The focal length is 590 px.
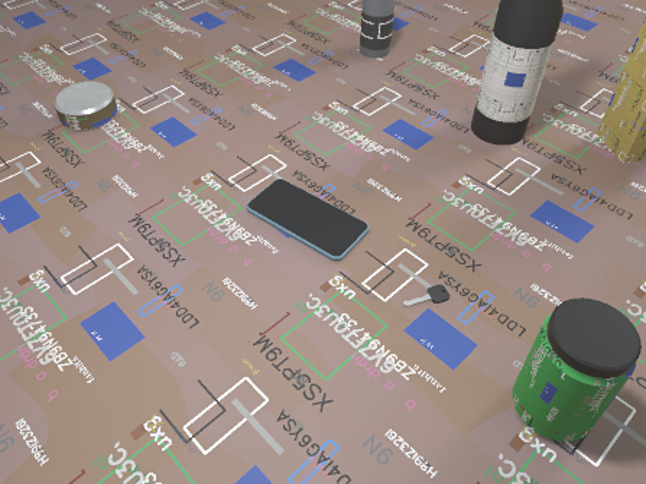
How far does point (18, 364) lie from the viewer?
1.919 feet

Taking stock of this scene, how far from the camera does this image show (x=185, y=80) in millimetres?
933

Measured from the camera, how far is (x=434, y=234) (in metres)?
0.71

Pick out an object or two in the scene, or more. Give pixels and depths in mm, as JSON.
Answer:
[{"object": "jar", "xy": [575, 369], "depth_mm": 468}, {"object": "bottle", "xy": [377, 19], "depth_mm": 930}, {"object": "phone", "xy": [308, 220], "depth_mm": 714}]

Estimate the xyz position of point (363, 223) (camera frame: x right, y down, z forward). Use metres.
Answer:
(0.049, -0.023, 0.712)

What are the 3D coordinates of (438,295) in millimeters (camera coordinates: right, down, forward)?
(125, 57, 648)

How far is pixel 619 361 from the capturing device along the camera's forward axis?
0.46 m

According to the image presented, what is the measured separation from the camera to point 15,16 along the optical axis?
107.6 cm

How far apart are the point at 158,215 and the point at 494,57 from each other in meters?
0.47

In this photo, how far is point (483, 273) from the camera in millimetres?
674

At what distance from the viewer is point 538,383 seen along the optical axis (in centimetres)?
51.0

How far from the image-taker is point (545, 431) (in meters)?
0.54

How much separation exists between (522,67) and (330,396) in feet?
1.54
